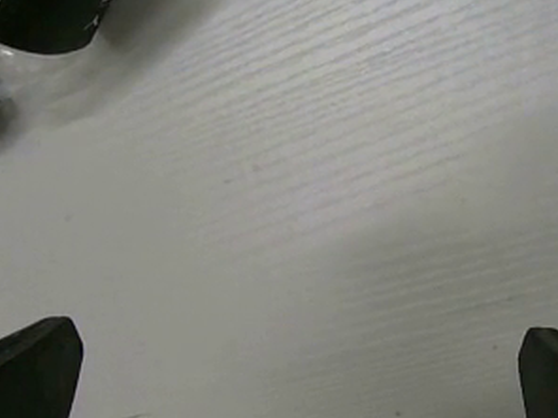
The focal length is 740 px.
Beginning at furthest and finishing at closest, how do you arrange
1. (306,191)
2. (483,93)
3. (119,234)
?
(119,234) → (306,191) → (483,93)

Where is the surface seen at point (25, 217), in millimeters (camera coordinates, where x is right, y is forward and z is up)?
(-99, 298, -4)

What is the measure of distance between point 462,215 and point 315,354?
0.072 m

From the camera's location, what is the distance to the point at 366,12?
0.250m

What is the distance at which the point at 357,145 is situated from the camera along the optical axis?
253 millimetres

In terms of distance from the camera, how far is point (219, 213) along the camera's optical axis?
0.271 meters

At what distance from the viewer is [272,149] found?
26.3 cm

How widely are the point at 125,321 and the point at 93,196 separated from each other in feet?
0.161

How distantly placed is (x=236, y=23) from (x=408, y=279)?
0.108m

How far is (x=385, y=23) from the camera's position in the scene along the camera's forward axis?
248mm

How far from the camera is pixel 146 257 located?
0.924ft

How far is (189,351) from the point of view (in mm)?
278

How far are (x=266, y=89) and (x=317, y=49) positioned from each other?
0.074 ft

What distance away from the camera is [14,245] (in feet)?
0.984

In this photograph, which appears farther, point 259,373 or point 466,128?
point 259,373

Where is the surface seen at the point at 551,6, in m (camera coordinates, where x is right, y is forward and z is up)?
(0.086, 0.231, 0.064)

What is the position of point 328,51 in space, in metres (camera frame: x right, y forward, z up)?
(0.017, 0.255, 0.053)

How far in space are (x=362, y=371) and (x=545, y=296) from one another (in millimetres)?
68

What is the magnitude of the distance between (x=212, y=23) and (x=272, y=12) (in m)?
0.023

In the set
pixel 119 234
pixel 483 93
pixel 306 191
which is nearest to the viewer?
pixel 483 93

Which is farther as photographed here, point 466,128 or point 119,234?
point 119,234

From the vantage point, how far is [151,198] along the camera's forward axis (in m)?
0.280
